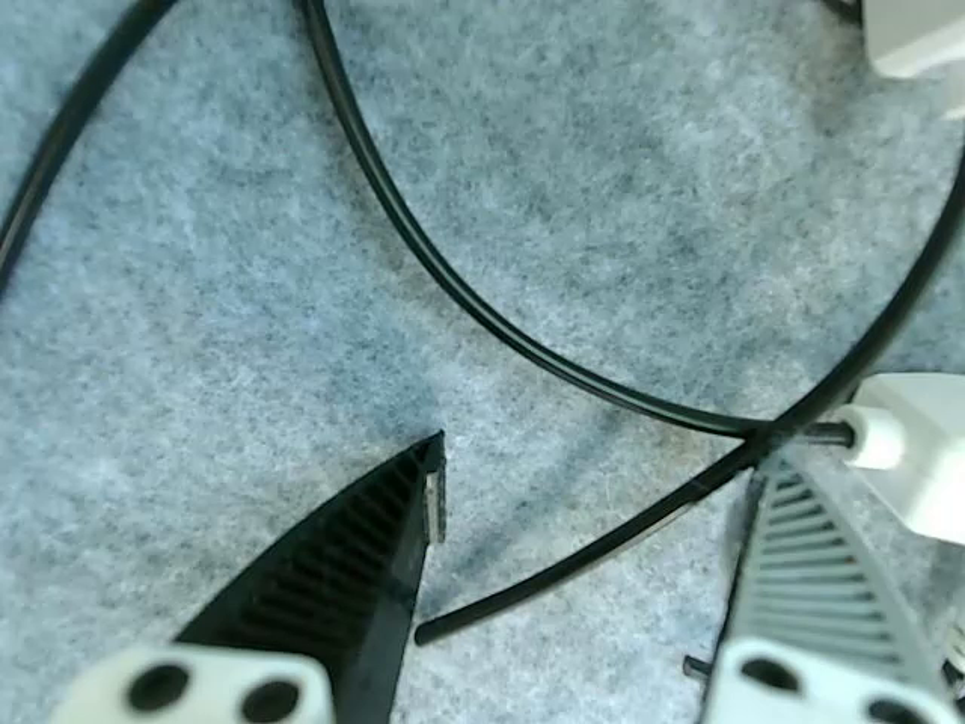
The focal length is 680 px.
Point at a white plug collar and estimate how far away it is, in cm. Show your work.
Position in the image: (878, 438)
Endpoints: (870, 408), (870, 468)
Size in the image = 468 - 408 = 60 px
Real size ≈ 1.0 cm
Depth = focal length * real size / size in the image = 680 * 1.0 / 60 = 11.3 cm
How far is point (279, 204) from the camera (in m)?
0.110
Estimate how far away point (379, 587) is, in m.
0.092
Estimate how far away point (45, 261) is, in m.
0.110
